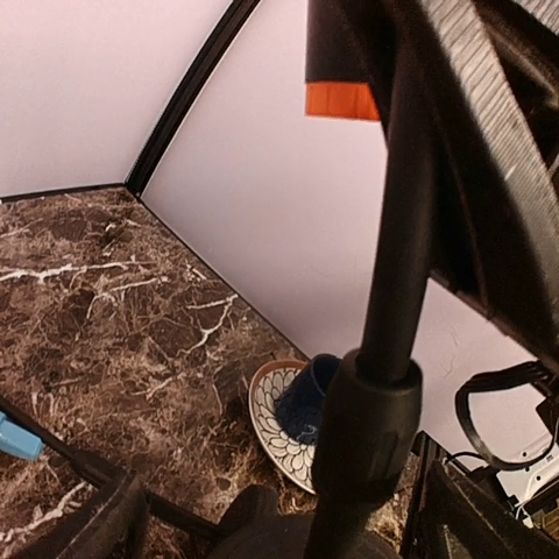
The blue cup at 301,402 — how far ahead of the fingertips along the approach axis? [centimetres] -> 29.0
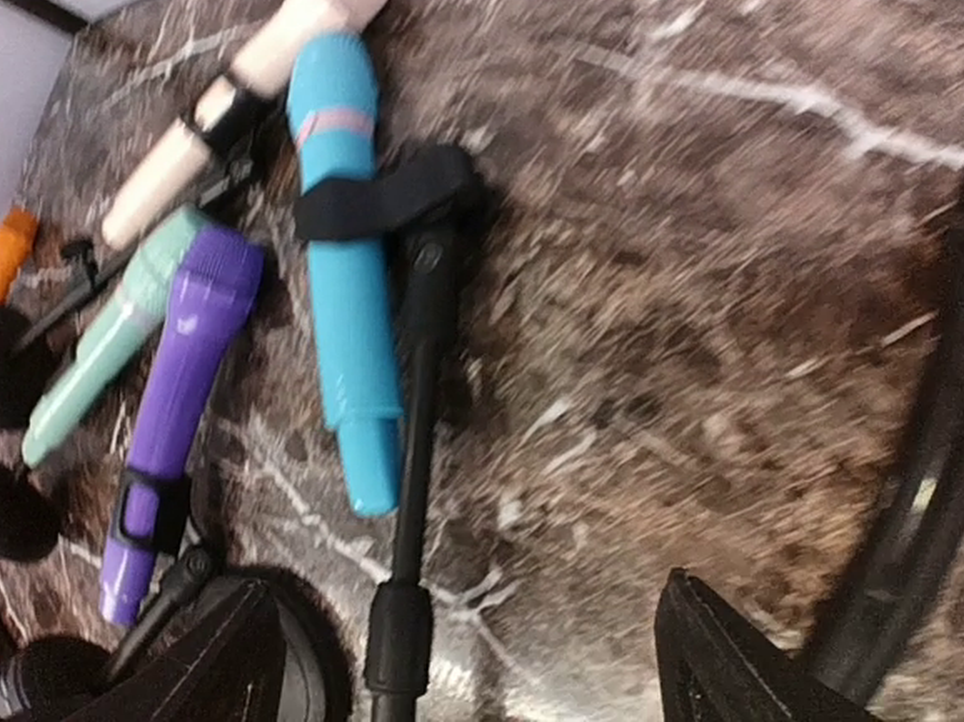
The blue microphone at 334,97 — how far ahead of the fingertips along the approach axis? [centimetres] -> 20.8
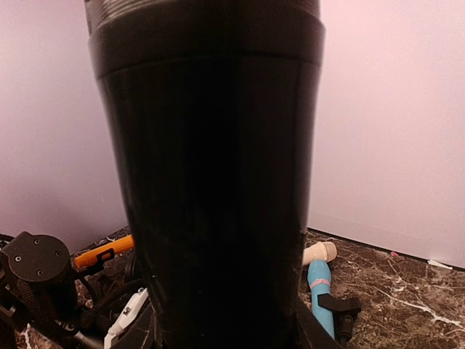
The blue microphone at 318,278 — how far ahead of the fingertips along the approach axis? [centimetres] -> 22.0
